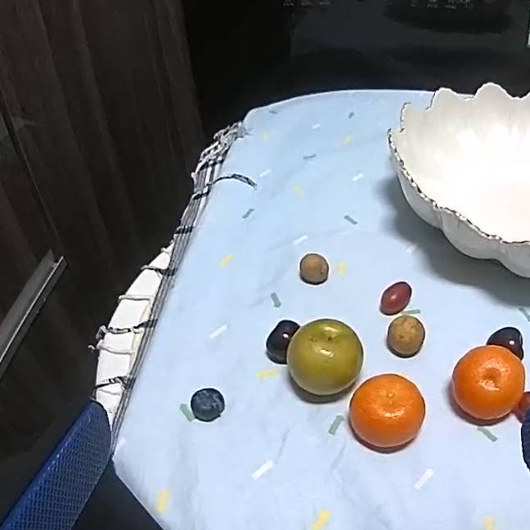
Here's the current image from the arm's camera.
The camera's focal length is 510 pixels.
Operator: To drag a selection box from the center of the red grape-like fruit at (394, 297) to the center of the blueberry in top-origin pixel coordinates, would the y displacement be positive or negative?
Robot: positive
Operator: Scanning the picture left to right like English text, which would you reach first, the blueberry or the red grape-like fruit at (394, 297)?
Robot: the blueberry
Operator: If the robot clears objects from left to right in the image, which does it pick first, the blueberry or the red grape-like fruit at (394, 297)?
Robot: the blueberry
